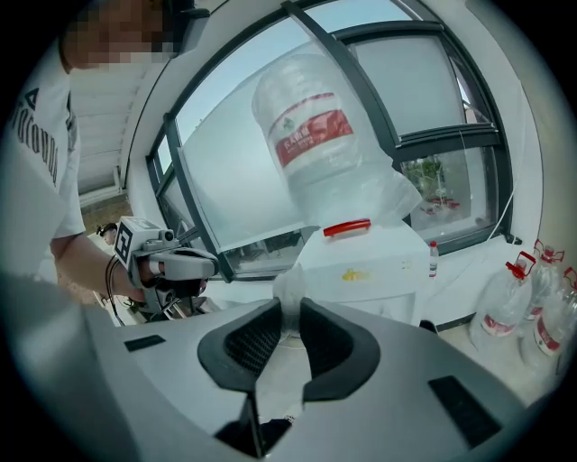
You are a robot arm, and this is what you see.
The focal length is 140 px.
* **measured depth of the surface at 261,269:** 145 centimeters
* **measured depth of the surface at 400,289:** 22 centimeters
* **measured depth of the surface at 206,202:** 126 centimeters
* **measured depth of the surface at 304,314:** 9 centimeters
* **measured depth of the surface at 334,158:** 23 centimeters
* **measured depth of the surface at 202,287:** 21 centimeters
